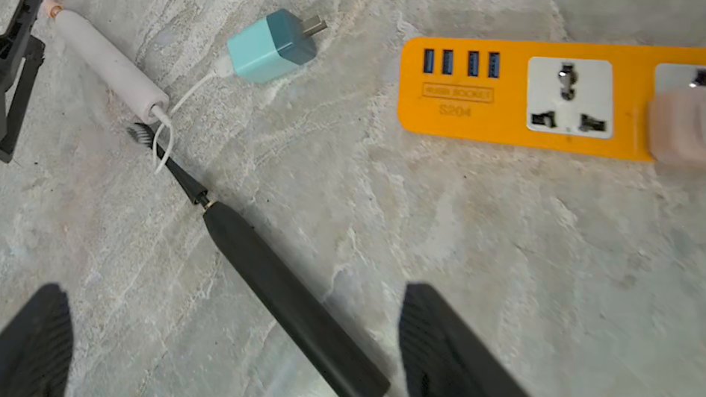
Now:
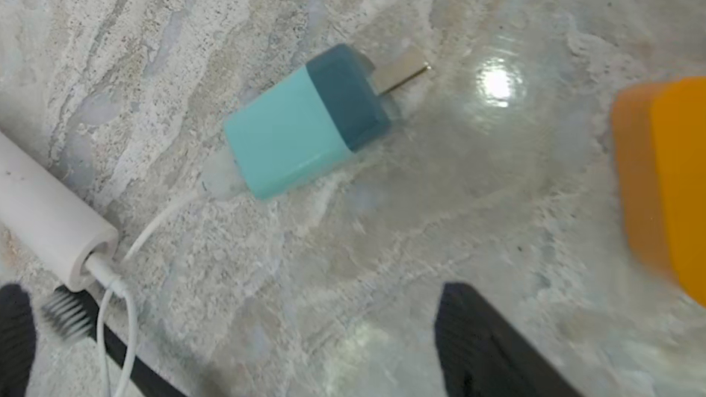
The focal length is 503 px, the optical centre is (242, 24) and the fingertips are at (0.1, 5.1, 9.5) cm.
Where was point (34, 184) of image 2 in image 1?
[127, 68]
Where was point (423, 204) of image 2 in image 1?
[321, 96]
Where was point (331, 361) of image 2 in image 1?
[266, 168]
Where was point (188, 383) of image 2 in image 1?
[195, 176]
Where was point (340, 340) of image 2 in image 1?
[272, 159]
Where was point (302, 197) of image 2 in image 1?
[264, 89]
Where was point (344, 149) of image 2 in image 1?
[276, 54]
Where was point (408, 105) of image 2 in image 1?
[322, 48]
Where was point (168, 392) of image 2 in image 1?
[183, 174]
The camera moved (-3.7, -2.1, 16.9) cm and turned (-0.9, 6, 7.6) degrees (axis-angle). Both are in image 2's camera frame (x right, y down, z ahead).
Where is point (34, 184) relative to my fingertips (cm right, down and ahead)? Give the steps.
Match in image 1: (127, 68)
Lens distortion: small
Corrected for the turn = (127, 68) rotated by (0.9, -6, -7.6) degrees = (77, 80)
Parallax in y = 80 - 184 = -104 px
Pixels from centre = 80 - 24 = 56 px
Depth = (focal length * move down - pixels from centre * move ahead) / parallax = (503 * (-2.1) - 56 * 16.9) / (-104) = (-1056.3 - 946.4) / (-104) = -2002.7 / (-104) = 19.3 cm
Right of the camera ~ -7.9 cm
Down from the camera ~ 5.7 cm
Offset = (right, down, depth) - fingertips = (-7.9, 5.7, 19.3) - (0.1, 5.1, 9.5) = (-8.0, 0.6, 9.8) cm
Would closing now pinch that exact spot? no
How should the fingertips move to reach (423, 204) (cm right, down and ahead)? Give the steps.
Match in image 1: (321, 96)
Lens distortion: small
Corrected for the turn = (321, 96) rotated by (0.9, -6, -7.6) degrees = (276, 80)
Parallax in x = 276 - 423 = -147 px
Pixels from centre = 276 - 242 = 34 px
Depth = (focal length * move right - pixels from centre * move ahead) / parallax = (503 * (-3.7) - 34 * 16.9) / (-147) = (-1861.1 - 574.6) / (-147) = -2435.7 / (-147) = 16.6 cm
Right of the camera ~ 6.0 cm
Down from the camera ~ 5.6 cm
Offset = (right, down, depth) - fingertips = (6.0, 5.6, 16.6) - (0.1, 5.1, 9.5) = (5.9, 0.5, 7.1) cm
Would closing now pinch that exact spot? no
